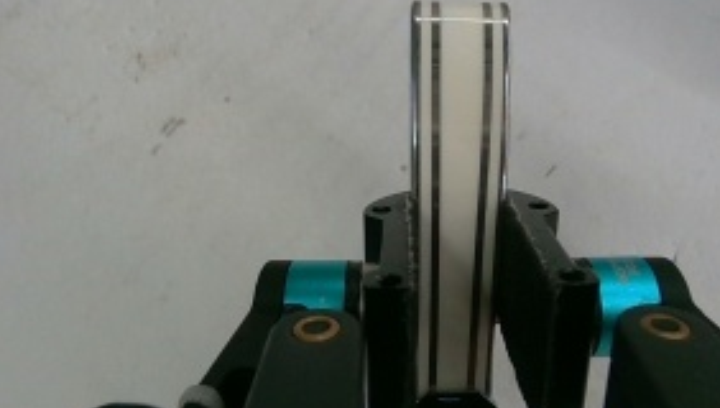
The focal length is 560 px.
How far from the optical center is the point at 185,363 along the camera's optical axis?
16.5cm

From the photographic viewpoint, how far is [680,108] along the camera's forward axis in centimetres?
16.3

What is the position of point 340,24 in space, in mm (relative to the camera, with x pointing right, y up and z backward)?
(-6, 64, -199)

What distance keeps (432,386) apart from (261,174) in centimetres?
10.9

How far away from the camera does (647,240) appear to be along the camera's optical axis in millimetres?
151

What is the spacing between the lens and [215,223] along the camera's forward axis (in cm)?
18.0

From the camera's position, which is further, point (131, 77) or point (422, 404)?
point (131, 77)

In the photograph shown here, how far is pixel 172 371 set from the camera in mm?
165

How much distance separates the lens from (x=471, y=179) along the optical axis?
8.7cm

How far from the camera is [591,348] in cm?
7.4

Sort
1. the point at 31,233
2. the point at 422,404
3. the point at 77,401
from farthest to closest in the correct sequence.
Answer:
the point at 31,233
the point at 77,401
the point at 422,404

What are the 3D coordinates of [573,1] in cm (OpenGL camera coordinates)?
(7.2, 6.9, -18.4)

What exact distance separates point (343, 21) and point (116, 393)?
0.142 metres

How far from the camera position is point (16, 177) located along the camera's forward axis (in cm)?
20.2

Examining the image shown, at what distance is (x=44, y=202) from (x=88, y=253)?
0.028 m

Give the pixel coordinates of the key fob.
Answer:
(458, 169)

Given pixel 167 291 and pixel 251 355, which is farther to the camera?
pixel 167 291

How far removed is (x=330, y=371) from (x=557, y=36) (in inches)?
6.16
